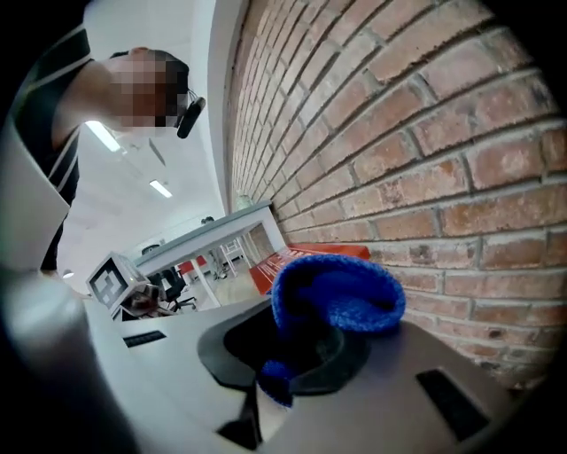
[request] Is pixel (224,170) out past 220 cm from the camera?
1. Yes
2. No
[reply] 2.
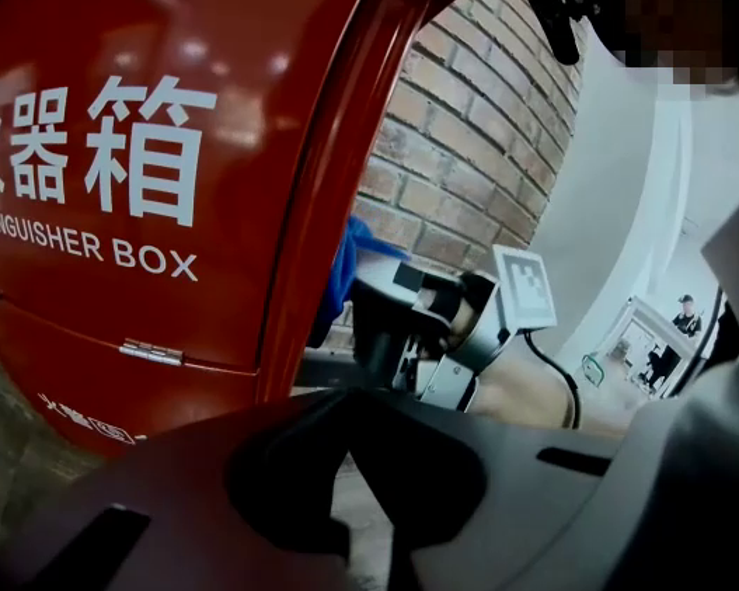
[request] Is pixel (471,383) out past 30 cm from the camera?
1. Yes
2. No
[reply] 2.
